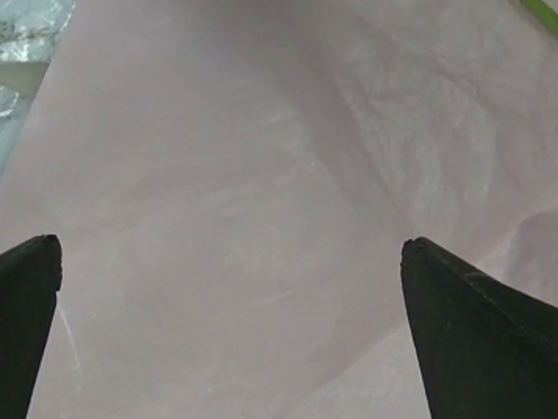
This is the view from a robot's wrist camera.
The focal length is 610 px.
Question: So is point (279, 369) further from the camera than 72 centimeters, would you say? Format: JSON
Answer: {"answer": false}

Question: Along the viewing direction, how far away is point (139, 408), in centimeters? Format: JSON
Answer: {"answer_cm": 36.0}

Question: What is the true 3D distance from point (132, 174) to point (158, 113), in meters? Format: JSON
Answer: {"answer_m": 0.035}

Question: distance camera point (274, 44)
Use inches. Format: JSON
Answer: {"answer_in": 11.9}

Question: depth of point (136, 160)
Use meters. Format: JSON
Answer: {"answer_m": 0.310}

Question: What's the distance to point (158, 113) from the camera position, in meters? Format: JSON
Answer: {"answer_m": 0.304}

